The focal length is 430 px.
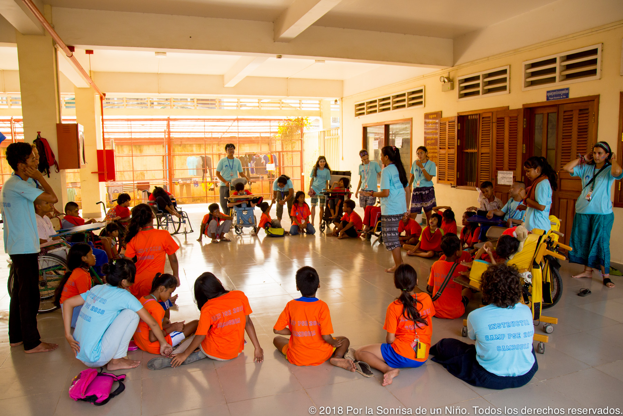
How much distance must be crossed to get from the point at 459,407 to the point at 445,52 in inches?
280

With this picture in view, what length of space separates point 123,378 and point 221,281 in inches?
99.3

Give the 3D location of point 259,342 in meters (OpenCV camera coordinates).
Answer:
(-0.42, 1.10, 3.53)

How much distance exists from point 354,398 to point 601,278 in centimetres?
406

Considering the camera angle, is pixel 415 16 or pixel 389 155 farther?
pixel 415 16

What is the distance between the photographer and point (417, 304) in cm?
293

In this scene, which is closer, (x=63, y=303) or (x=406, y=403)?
(x=406, y=403)

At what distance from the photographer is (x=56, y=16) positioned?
6.24 metres

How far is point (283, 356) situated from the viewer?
328 centimetres

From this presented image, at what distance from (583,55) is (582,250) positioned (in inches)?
106

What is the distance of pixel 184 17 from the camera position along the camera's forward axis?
6715mm

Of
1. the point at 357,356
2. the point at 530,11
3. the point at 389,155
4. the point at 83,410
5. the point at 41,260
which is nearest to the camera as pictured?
the point at 83,410

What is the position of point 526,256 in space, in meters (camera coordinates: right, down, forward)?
(1.79, 0.40, 3.60)

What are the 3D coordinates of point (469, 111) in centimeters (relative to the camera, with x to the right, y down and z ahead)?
(287, -175, 784)

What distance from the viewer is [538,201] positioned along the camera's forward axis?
4332 mm

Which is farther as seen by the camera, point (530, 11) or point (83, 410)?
point (530, 11)

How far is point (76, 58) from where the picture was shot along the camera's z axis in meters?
8.64

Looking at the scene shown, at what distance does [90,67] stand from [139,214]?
827 cm

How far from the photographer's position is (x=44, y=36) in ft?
19.8

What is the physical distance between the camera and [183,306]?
443 cm

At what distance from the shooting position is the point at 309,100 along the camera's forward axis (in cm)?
1417

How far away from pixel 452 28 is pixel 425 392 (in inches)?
263

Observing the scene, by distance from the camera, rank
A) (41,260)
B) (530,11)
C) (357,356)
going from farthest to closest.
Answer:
(530,11) > (41,260) > (357,356)
